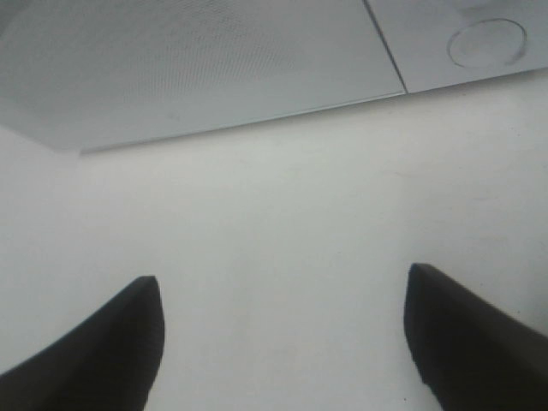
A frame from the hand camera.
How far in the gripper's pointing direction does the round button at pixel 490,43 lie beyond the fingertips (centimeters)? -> 12.3
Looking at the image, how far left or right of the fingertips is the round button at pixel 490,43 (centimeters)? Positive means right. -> 11.0
